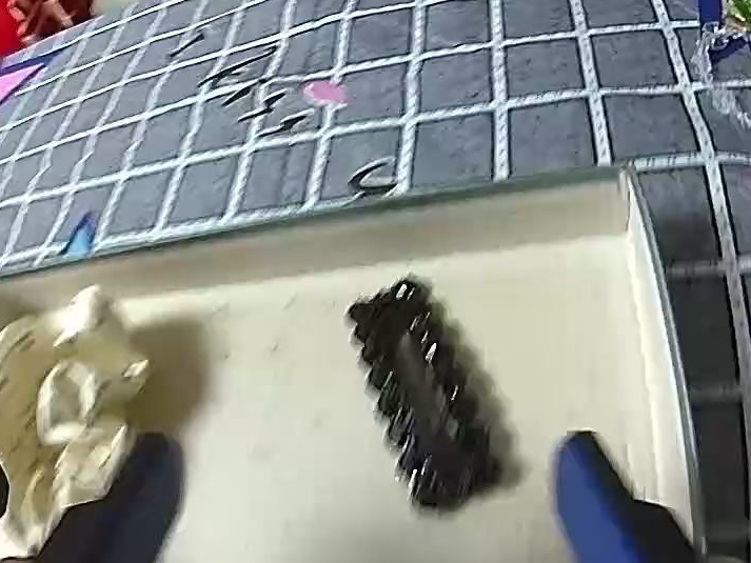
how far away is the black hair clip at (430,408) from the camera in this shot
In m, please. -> 0.192
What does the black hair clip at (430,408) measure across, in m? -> 0.030
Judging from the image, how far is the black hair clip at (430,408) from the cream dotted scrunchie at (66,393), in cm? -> 12.6
